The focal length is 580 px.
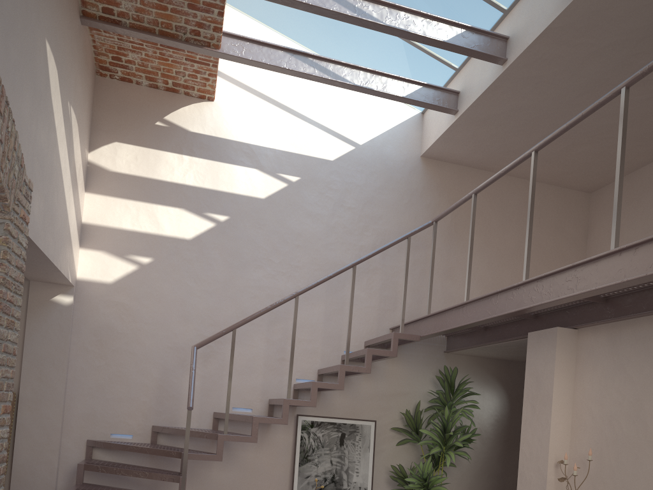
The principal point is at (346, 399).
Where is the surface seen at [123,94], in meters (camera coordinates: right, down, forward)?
(-2.24, -3.06, 5.80)

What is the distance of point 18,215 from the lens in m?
3.62

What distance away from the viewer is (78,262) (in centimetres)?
568

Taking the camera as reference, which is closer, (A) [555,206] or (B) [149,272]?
(B) [149,272]

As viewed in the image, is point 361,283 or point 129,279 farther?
point 361,283

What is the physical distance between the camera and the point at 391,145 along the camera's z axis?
6594mm

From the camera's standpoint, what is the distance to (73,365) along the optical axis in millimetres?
5664

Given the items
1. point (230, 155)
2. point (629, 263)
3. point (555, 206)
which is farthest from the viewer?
point (555, 206)

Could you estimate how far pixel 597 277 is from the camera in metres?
3.33

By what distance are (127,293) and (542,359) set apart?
4023 mm

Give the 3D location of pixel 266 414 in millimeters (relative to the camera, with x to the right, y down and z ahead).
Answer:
(-854, 159, 6185)

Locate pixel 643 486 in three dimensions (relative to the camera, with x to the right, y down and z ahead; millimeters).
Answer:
(1945, 569, 3785)

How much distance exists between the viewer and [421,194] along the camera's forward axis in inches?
263

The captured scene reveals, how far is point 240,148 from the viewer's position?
6.12 meters

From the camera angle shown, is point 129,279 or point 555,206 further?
point 555,206

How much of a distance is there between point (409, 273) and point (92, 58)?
12.4 feet

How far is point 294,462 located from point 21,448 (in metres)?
2.62

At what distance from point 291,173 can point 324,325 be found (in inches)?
66.0

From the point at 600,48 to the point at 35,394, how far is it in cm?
574

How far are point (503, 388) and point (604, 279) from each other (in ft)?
12.4

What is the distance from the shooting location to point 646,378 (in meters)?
3.83

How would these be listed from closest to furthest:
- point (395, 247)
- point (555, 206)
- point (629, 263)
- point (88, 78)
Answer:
point (629, 263)
point (88, 78)
point (395, 247)
point (555, 206)

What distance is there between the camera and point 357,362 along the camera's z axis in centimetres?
647
